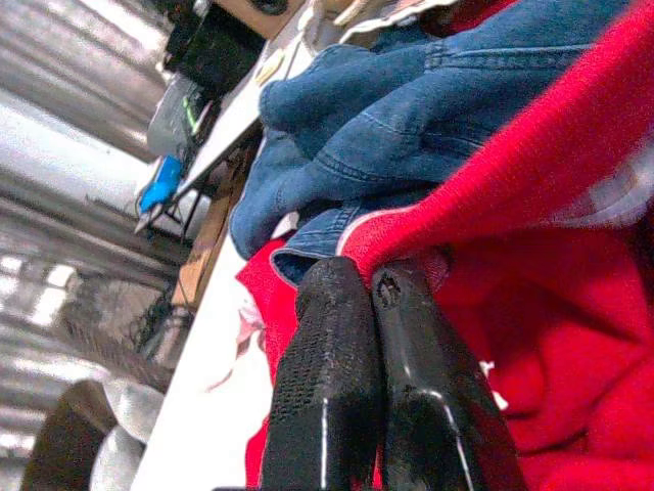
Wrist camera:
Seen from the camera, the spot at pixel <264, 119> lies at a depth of 0.296 m.
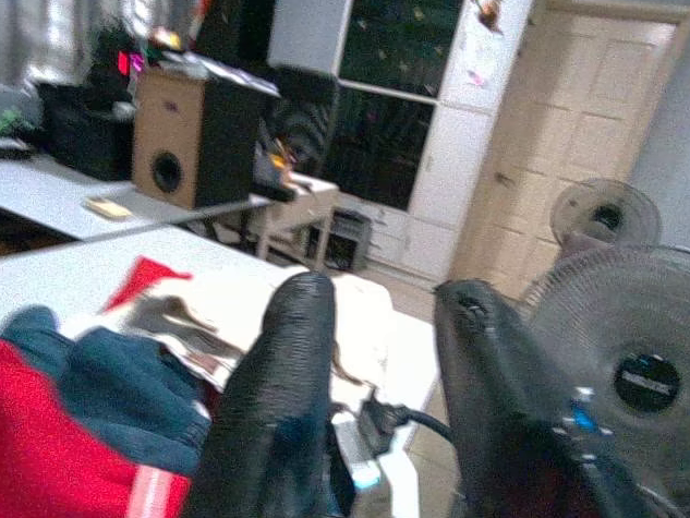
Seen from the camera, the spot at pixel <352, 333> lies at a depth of 0.632 m.
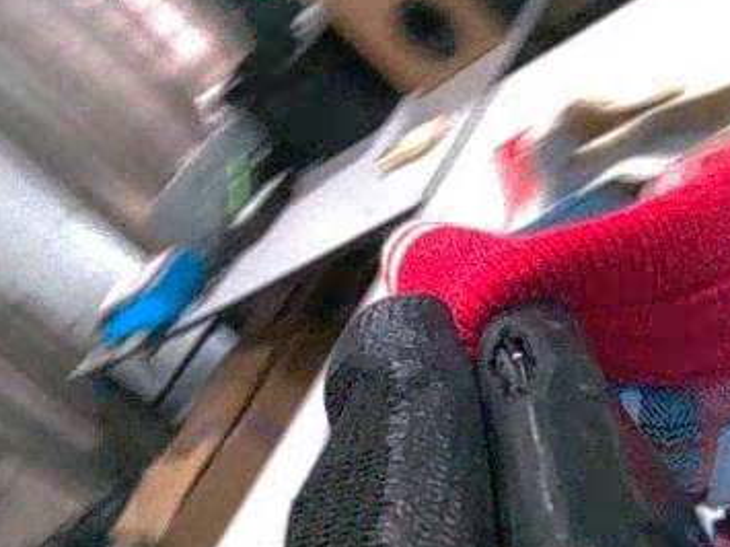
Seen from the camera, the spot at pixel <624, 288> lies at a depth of 0.100 m.
